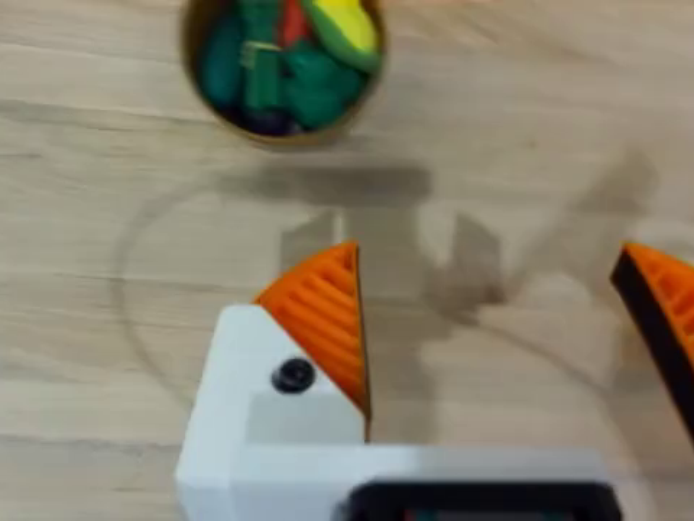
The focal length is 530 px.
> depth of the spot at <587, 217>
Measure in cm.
approx. 46.4 centimeters
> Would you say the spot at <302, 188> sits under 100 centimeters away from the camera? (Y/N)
Y
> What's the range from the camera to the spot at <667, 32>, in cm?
approx. 47.4 centimeters
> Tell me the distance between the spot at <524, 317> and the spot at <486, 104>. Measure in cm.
approx. 19.0 centimeters
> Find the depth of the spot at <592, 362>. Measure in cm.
approx. 45.8 centimeters
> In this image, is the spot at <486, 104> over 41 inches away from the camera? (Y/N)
N
